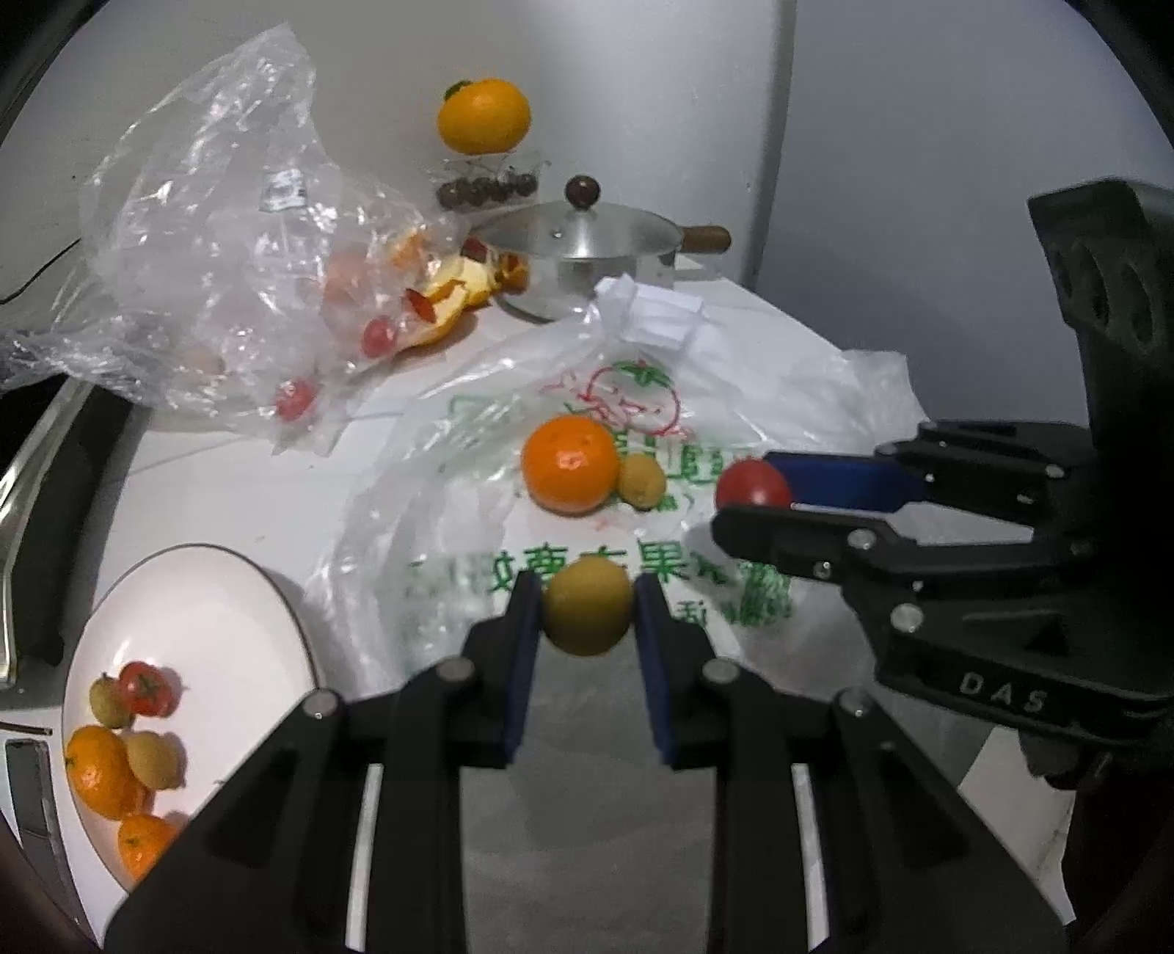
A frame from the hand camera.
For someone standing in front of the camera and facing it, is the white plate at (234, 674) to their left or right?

right

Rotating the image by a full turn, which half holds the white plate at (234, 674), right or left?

left

